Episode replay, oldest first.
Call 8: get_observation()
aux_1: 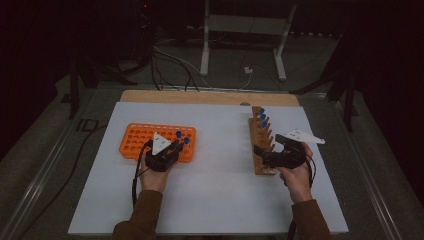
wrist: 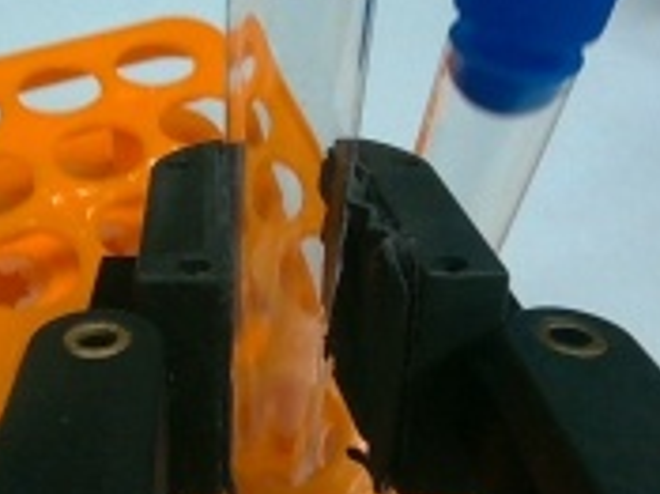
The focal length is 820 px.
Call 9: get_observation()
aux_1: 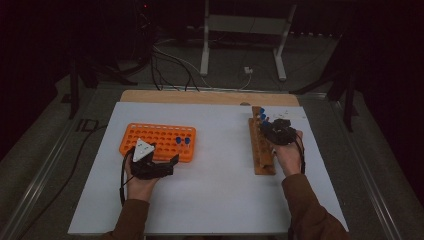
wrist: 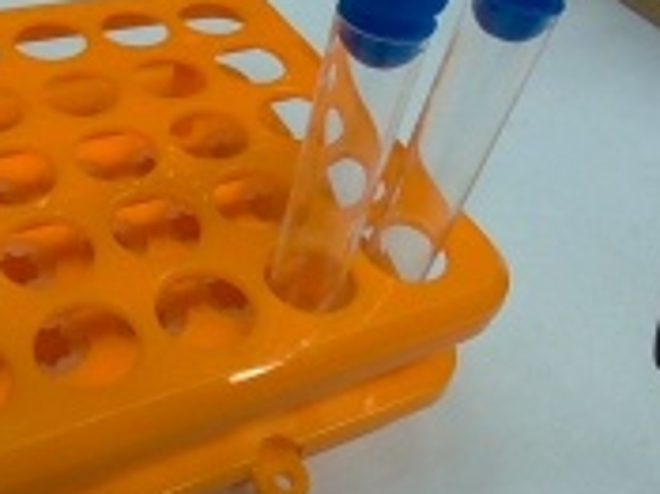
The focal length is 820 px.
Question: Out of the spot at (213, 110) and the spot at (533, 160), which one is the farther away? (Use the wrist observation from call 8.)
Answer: the spot at (213, 110)

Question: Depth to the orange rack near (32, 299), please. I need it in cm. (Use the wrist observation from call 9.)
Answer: 14.0 cm

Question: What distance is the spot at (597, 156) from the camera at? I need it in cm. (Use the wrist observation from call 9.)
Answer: 29.5 cm

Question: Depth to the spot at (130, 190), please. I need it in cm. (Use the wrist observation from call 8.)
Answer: 15.0 cm

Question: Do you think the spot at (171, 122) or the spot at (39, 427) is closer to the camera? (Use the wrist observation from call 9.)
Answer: the spot at (39, 427)

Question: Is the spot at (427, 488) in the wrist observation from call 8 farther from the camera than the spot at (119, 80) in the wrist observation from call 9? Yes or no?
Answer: no

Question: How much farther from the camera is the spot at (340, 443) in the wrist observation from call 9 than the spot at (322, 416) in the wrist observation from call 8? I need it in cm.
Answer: 8.7 cm

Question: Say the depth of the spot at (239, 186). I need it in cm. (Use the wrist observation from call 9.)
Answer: 17.5 cm

